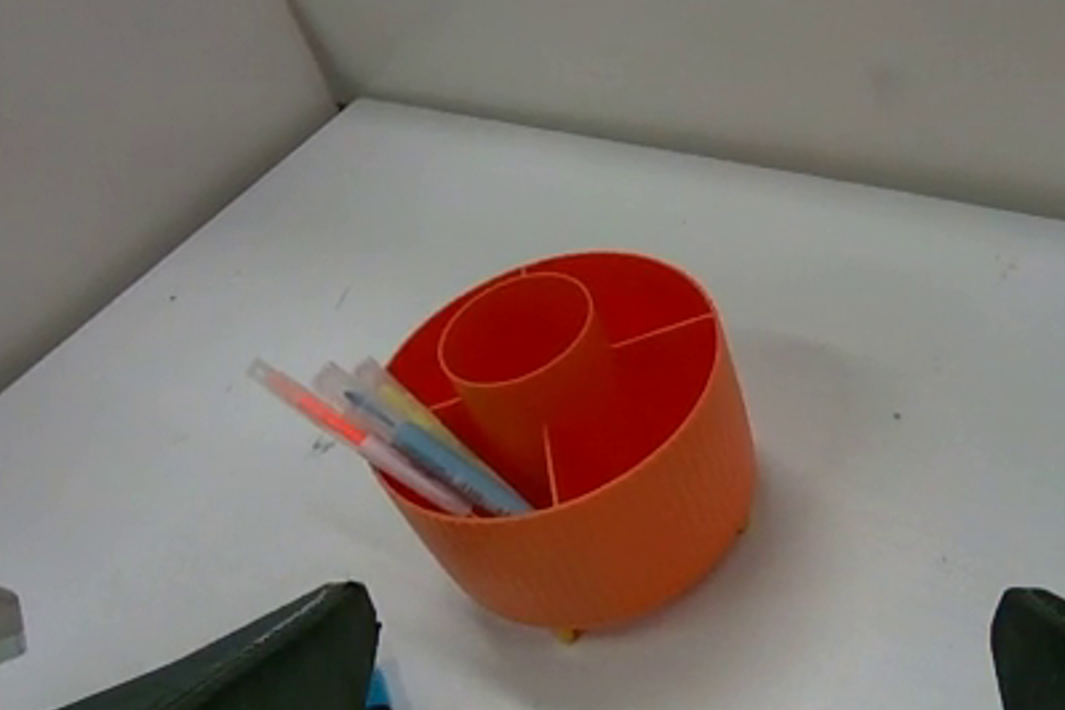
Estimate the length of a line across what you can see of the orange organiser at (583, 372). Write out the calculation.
Real size ≈ 14.6 cm
Edge pixels: (506, 272), (623, 621)
Size in pixels = √((623 - 506)² + (621 - 272)²) = 368 px
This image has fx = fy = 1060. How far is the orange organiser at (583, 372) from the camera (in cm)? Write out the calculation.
Distance = focal length · real size / size in pixels = 1060 · 14.6 / 368 = 42.1 cm
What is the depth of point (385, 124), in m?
0.815
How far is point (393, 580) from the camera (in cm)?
49.3
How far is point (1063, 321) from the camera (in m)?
0.492
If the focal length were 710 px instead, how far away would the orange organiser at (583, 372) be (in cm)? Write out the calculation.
Distance = focal length · real size / size in pixels = 710 · 14.6 / 368 = 28.2 cm
